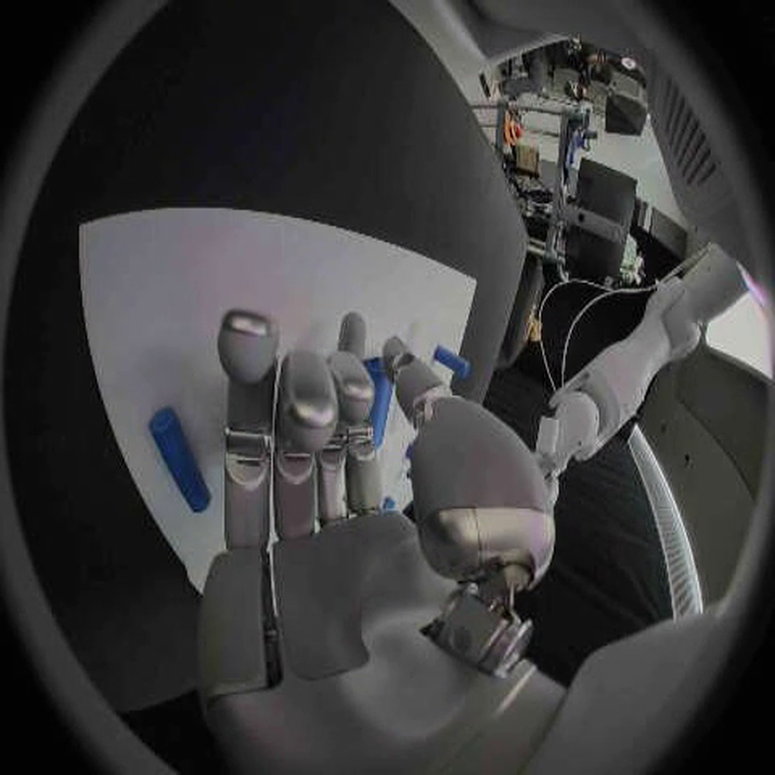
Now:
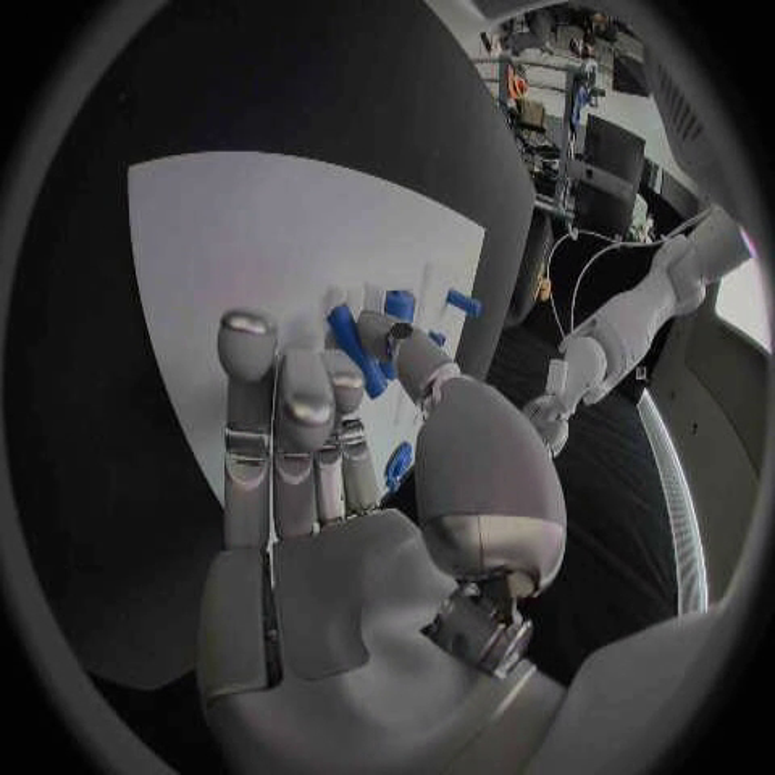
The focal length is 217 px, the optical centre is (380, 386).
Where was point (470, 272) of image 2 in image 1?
[459, 326]
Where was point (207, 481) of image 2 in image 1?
[173, 542]
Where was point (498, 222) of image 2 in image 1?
[488, 271]
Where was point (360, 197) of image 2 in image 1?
[339, 255]
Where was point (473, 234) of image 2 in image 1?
[463, 287]
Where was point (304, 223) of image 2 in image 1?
[272, 285]
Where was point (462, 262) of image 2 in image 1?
[451, 316]
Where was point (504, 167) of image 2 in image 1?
[498, 215]
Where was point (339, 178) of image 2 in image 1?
[315, 233]
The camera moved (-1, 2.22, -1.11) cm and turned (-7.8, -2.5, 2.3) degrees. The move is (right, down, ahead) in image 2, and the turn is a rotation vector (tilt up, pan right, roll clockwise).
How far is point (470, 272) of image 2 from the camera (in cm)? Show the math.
Match in image 1: (459, 326)
Lens distortion: too large to triangulate
Depth by eye ≈ 29.2 cm
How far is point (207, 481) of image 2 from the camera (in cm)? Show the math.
Match in image 1: (173, 542)
Lens distortion: too large to triangulate
Depth by eye ≈ 11.9 cm
